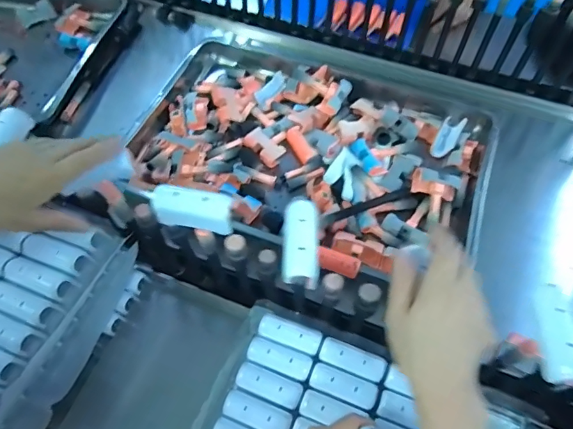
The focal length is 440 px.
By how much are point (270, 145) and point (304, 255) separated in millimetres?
413

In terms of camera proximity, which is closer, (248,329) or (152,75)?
(248,329)

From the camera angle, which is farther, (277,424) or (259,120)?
(259,120)

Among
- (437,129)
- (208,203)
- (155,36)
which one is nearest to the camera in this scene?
(208,203)

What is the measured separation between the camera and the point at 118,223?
0.565 metres

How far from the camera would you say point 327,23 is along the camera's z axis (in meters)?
0.923

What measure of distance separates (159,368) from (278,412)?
0.836 feet

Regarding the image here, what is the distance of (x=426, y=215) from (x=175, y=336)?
16.90 inches

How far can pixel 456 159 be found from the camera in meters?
0.752

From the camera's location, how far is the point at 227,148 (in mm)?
783

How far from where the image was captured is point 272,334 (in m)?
0.527

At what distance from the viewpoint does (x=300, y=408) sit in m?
0.491

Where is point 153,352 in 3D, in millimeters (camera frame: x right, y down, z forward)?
(-199, 206, 658)

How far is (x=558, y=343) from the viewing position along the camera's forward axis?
0.349 metres

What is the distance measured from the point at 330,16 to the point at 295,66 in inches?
6.21

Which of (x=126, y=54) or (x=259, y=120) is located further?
(x=126, y=54)

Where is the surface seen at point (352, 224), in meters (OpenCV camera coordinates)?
(0.103, 0.016, 0.691)

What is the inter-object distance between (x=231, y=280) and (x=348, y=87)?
43.2 cm

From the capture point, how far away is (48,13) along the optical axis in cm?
98.4

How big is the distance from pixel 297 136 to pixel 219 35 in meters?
0.450

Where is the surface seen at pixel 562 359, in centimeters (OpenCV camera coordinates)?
(21.7, 11.4, 34.6)

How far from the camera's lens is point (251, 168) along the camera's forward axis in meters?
0.770

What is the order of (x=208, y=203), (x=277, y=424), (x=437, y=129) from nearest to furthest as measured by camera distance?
1. (x=208, y=203)
2. (x=277, y=424)
3. (x=437, y=129)
